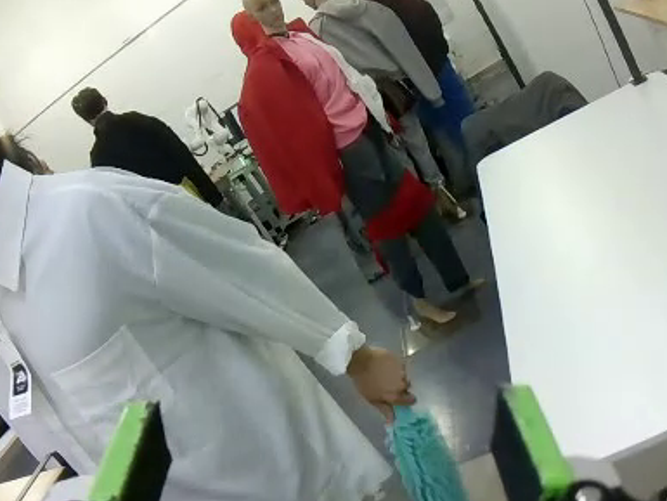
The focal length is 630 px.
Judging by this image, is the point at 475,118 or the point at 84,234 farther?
the point at 475,118

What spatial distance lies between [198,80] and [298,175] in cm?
334.0

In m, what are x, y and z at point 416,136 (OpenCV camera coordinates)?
(0.444, -0.603, 3.255)

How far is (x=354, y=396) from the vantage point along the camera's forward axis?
260.4 cm

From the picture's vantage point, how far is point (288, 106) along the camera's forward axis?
2.309 meters

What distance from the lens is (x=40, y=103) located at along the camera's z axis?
17.900 feet

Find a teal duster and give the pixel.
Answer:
[433, 482]

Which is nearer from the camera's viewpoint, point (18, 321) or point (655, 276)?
point (18, 321)

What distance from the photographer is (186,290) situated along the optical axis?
777 millimetres

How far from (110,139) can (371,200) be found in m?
1.431

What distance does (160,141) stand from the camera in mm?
3093

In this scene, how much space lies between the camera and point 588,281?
3.069ft

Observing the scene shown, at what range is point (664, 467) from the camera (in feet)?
4.695

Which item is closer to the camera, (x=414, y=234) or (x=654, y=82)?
(x=654, y=82)

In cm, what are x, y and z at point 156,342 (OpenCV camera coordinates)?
(-22.8, 12.0, 78.2)

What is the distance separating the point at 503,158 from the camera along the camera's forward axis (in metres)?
1.573

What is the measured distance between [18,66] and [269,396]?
570.8cm

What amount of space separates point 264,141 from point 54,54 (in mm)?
3964
